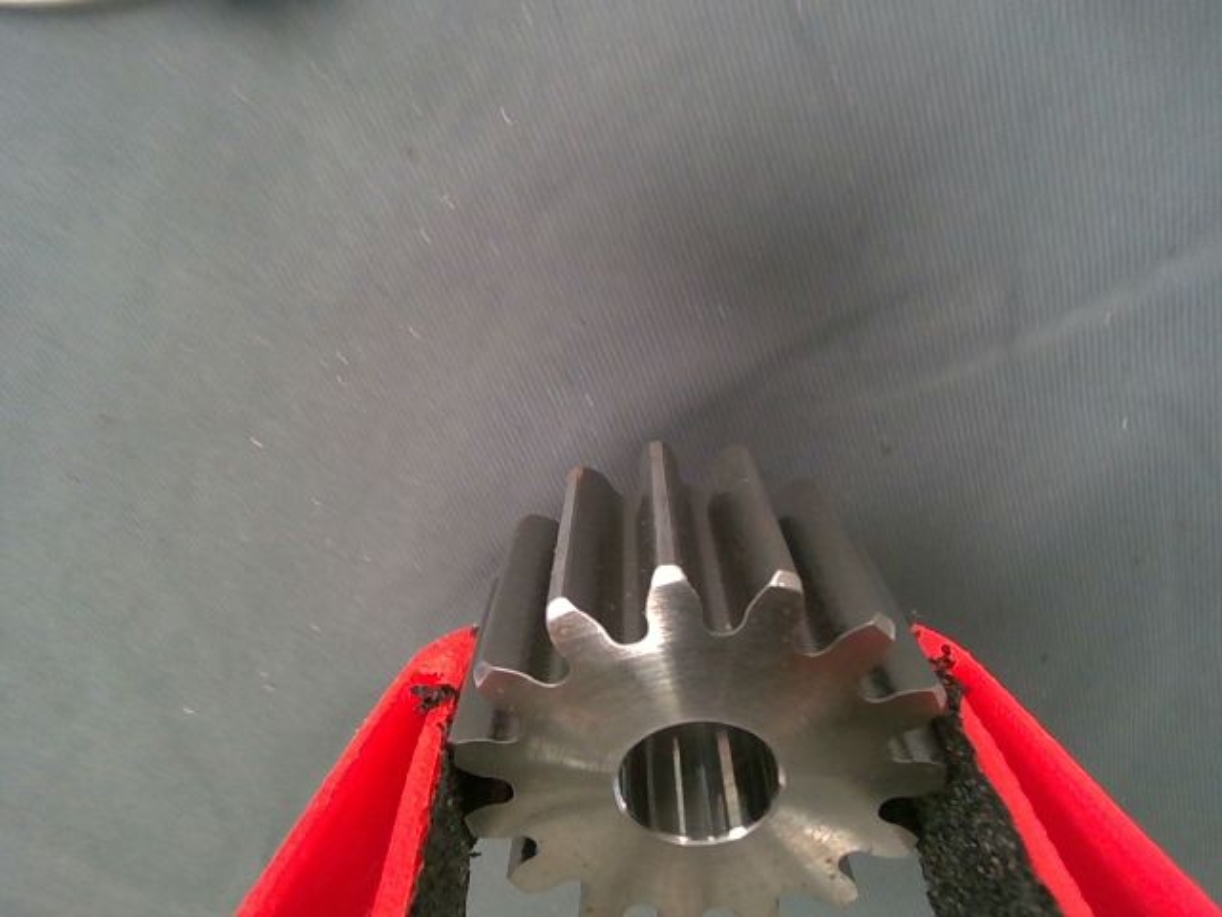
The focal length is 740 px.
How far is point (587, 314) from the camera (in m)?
0.13
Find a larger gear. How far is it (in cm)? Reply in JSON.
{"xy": [701, 698], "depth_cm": 6.9}
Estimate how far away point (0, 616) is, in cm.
16.0
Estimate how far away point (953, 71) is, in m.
0.11
